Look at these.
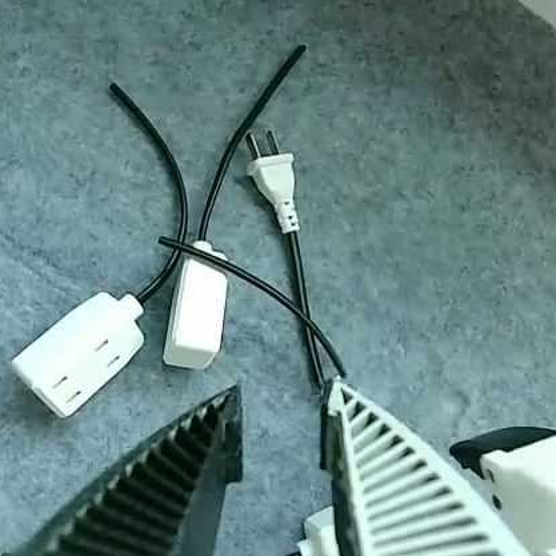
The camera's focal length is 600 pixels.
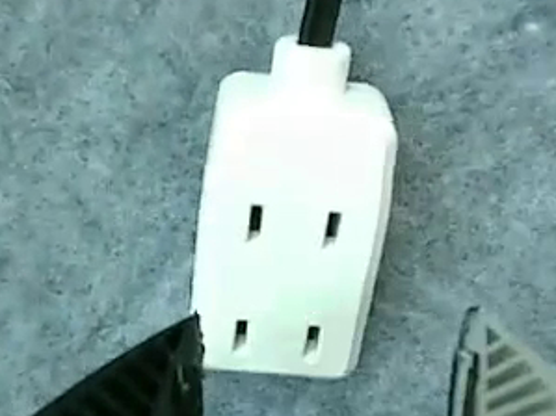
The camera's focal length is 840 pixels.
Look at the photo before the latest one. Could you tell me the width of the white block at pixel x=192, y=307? Approx. 2.2 cm
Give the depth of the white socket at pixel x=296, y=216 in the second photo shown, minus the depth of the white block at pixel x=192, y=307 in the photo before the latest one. -12.6 cm
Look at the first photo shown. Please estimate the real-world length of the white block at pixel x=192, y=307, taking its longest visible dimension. Approx. 4.7 cm
